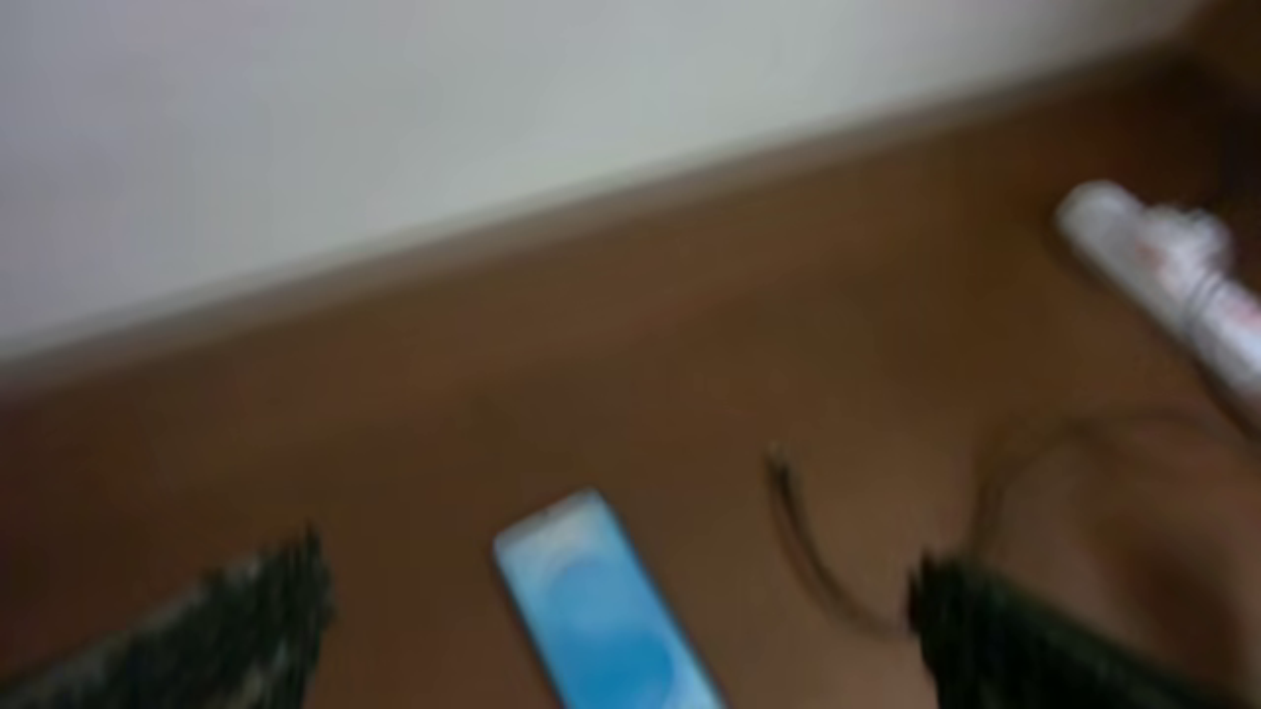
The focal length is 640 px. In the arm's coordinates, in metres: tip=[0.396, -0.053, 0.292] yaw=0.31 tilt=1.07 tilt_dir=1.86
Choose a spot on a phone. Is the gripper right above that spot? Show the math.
Phone: at (619, 658)
Spot straight below the gripper: below the picture
Offset right in the picture ≈ 0.011 m
Offset up in the picture ≈ 0.040 m
Picture right, in the arm's axes = (cos(yaw), sin(yaw)) = (cos(0.31), sin(0.31)) = (0.952, 0.305)
Picture up, in the arm's axes = (-sin(yaw), cos(yaw)) = (-0.305, 0.952)
Move = offset right × picture right + offset up × picture up = 0.011 × (0.952, 0.305) + 0.040 × (-0.305, 0.952) = (-0.002, 0.041) m
Goal = tip + move = (0.396, -0.053) + (-0.002, 0.041) = (0.394, -0.012) m
Length of the move = √((-0.002)² + 0.041²) = 0.041 m
Lined up (within 0.02 m)? 0.041 ≥ 0.02, so no
